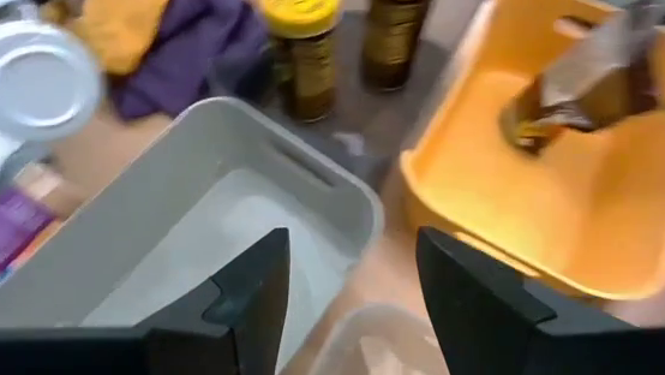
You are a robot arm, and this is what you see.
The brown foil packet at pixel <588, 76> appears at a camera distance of 25.3 centimeters.
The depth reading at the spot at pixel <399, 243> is 29.3 centimeters.
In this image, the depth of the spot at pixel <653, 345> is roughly 4.3 centimeters.
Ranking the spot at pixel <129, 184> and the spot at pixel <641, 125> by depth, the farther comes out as the spot at pixel <641, 125>.
